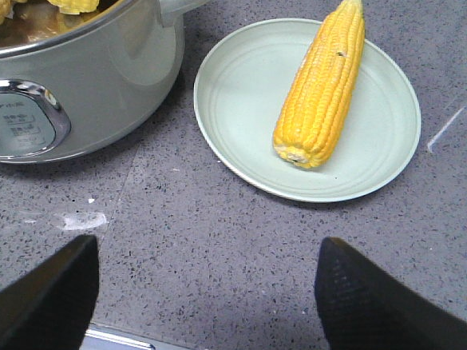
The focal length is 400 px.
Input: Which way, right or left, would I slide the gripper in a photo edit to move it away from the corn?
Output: left
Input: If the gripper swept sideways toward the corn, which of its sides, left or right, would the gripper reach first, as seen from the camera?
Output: left
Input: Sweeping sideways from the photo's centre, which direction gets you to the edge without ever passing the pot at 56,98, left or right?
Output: right
